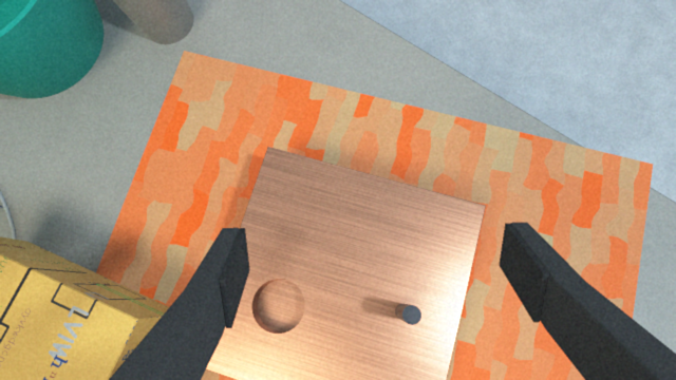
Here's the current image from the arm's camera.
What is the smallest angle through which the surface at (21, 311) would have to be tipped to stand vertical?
around 90 deg
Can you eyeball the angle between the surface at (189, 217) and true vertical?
around 90 deg
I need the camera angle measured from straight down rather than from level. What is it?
around 14 deg
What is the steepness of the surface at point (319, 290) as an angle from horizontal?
around 0 deg
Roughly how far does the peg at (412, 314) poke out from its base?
around 2in
